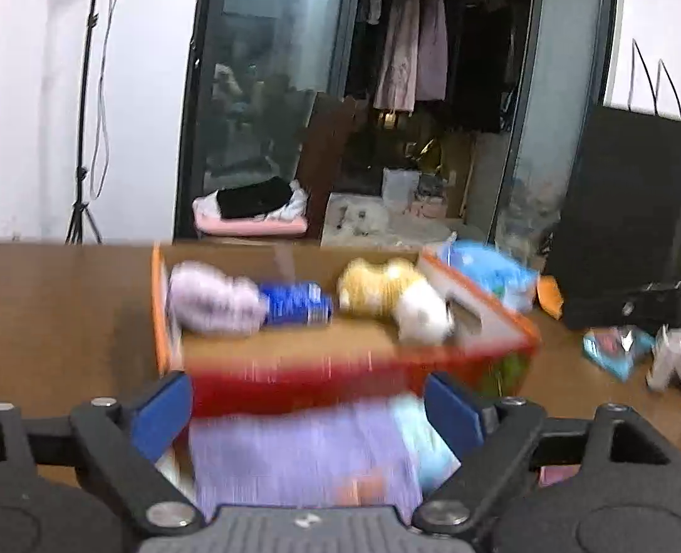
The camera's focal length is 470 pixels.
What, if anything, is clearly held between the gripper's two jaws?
Nothing is clearly gripped, as the jaws are wide apart with a purple cloth-like item lying beyond them.

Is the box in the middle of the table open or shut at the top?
Open at the top

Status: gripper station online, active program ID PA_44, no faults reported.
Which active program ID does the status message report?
The active program ID is PA_44.

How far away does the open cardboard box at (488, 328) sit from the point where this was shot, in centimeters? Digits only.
46.0

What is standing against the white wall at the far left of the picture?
It is a thin black tripod stand with a cable hanging beside it.

